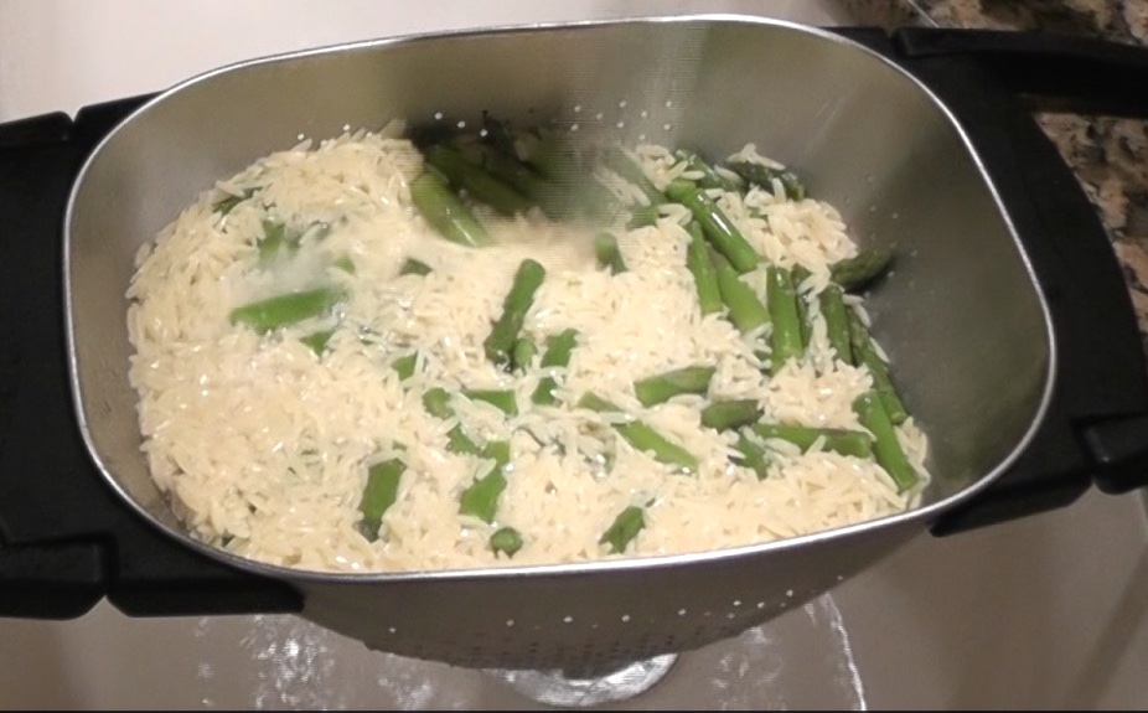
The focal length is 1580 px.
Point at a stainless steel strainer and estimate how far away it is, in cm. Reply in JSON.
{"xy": [624, 98], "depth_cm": 51.7}
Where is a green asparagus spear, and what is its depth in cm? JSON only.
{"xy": [812, 434], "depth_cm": 48.7}
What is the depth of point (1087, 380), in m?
0.43
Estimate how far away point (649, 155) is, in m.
0.53
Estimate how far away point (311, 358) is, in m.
0.49
